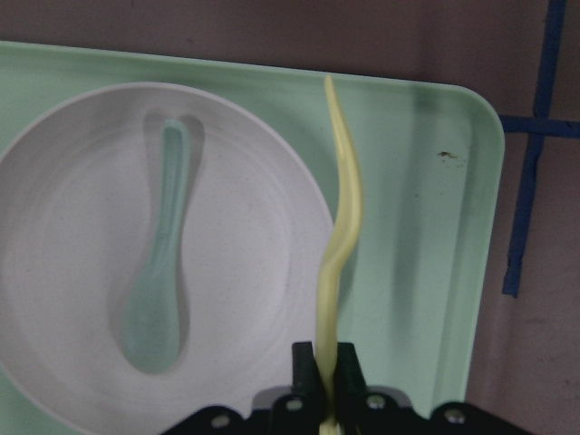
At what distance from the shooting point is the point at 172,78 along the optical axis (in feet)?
0.80

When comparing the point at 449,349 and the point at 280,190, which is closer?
the point at 280,190

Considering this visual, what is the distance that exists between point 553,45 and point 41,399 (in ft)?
1.22

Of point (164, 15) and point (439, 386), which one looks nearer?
point (164, 15)

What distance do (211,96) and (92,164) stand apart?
8.1cm

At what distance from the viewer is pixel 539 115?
0.830 ft

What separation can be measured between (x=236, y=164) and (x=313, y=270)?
0.08 m

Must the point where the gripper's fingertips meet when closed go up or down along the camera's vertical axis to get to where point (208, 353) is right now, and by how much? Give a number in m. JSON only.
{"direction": "down", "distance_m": 0.026}

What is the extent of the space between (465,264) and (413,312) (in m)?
0.04

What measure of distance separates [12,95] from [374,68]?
211mm

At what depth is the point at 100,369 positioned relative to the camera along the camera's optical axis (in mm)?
259

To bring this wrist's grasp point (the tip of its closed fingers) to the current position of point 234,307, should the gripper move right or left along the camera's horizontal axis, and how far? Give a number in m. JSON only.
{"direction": "left", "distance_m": 0.047}

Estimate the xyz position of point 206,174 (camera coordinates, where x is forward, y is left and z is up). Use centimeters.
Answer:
(24.3, 4.9, 2.5)

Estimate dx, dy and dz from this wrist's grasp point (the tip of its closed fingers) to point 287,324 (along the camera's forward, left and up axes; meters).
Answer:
(0.099, 0.014, -0.008)

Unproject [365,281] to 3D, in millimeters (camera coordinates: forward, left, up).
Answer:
(259, -45, -39)

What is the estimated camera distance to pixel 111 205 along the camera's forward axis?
24.8cm

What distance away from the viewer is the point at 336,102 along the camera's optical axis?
0.695 feet

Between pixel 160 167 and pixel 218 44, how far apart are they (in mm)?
78

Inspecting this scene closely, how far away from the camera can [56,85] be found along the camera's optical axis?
242 mm

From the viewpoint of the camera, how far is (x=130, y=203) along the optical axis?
0.813 ft

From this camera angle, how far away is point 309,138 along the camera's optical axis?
0.816 feet

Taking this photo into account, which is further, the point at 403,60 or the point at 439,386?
the point at 439,386

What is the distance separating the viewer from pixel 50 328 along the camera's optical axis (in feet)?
0.84

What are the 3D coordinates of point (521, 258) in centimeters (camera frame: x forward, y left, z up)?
(26.2, -14.3, -2.6)

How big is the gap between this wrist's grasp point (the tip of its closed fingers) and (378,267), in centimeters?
11.0
